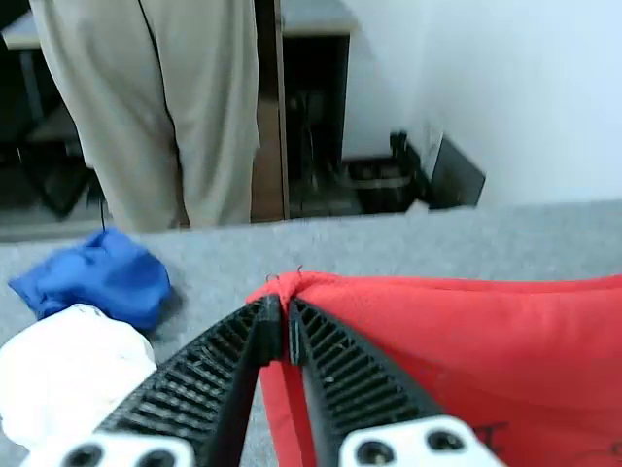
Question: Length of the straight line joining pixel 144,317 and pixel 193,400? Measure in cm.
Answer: around 40.9 centimeters

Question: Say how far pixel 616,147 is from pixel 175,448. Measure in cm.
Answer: around 80.9 centimeters

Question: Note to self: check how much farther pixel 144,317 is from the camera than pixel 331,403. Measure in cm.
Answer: around 38.0 centimeters

